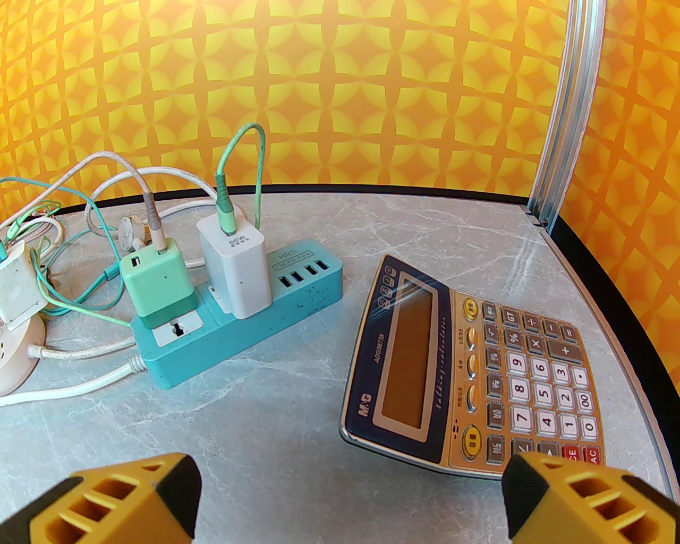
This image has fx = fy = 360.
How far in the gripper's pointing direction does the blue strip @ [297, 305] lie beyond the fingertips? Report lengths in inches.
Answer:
6.2
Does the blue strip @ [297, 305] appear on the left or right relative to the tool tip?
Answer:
left
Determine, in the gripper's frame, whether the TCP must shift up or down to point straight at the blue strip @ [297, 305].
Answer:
down
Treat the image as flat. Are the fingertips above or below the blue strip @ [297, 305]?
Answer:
below
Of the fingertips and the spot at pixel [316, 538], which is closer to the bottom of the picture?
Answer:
the spot at pixel [316, 538]
